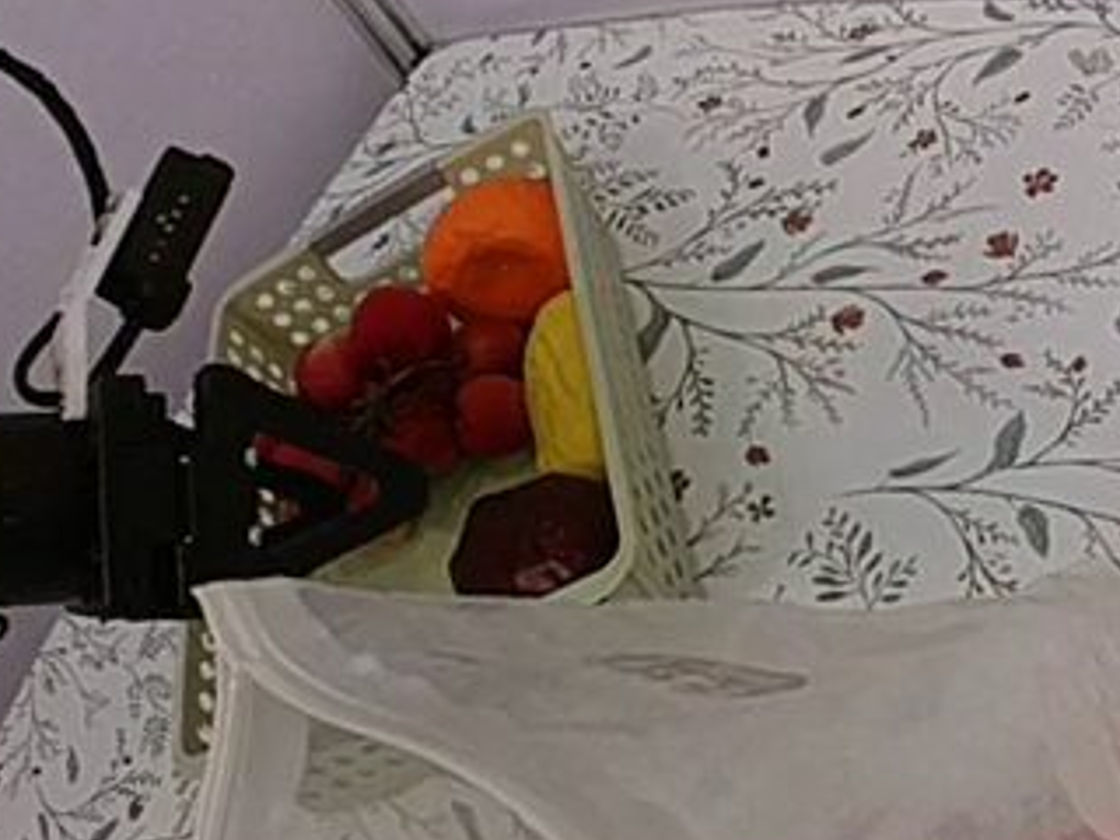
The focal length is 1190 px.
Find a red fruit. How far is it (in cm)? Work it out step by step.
Location: (400, 330)
Edge pixels: (351, 329), (449, 329)
Size in pixels = 449 - 351 = 98 px
Physical size ≈ 4.5 cm
Depth = focal length × physical size / size in pixels = 1190 × 4.5 / 98 = 54.6 cm
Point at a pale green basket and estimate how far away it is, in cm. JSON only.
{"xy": [299, 302], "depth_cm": 59.7}
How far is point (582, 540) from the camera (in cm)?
42.2
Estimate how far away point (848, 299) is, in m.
0.514
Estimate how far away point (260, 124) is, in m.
0.775
